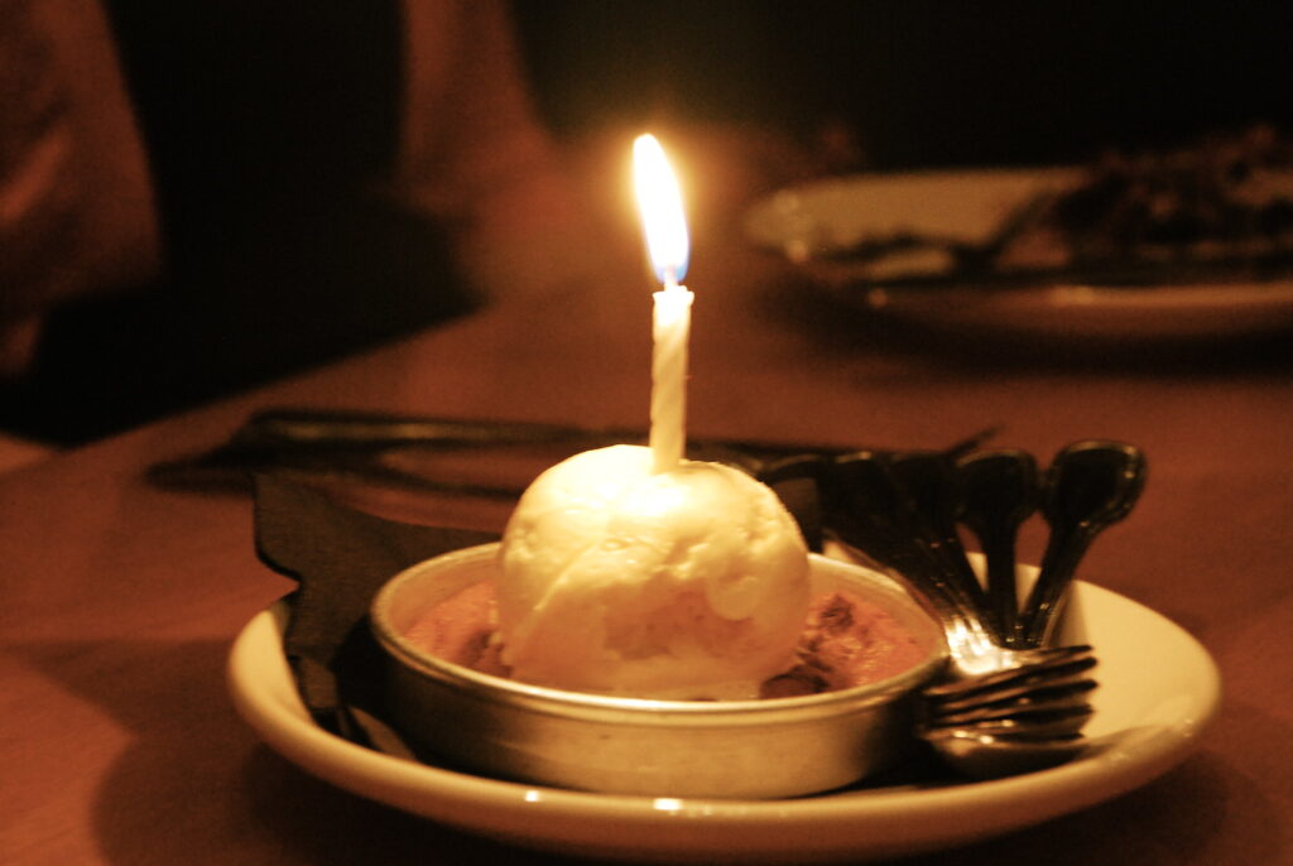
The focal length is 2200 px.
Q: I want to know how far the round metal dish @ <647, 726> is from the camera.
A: 17.1 inches
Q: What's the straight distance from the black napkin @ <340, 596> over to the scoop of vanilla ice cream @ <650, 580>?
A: 3.5 inches
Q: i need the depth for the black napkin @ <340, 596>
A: 20.6 inches
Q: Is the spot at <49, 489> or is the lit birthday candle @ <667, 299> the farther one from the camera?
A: The spot at <49, 489>
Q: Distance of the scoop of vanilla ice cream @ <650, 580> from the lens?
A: 18.7 inches
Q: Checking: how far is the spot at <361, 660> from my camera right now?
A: 20.2 inches
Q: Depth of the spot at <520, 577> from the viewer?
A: 19.0 inches
